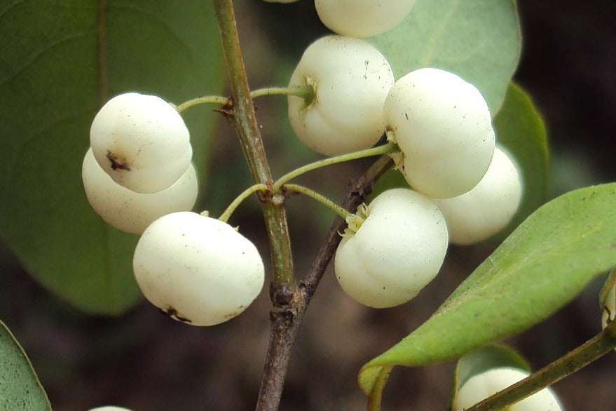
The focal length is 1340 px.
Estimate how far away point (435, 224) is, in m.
0.082
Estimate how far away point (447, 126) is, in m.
0.079
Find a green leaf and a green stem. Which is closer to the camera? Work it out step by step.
Green leaf: at (524, 149), depth ~ 10.7 cm
Green stem: at (334, 161), depth ~ 8.3 cm
Comparison: 8.3 < 10.7
Answer: green stem
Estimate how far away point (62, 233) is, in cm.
11.0
